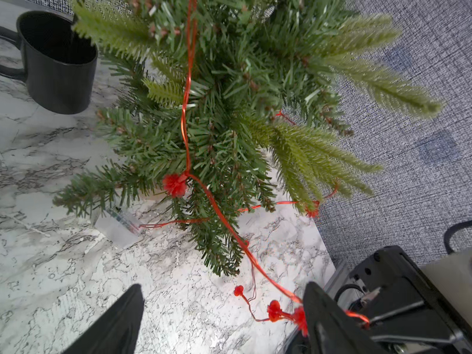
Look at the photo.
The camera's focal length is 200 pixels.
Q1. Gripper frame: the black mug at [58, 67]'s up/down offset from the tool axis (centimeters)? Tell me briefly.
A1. Looks like 9.5 cm up.

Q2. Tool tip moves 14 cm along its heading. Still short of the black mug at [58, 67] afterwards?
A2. yes

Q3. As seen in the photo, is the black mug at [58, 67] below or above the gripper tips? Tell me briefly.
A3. In the photo, the black mug at [58, 67] is above the gripper tips.

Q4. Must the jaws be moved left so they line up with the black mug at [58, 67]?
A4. yes

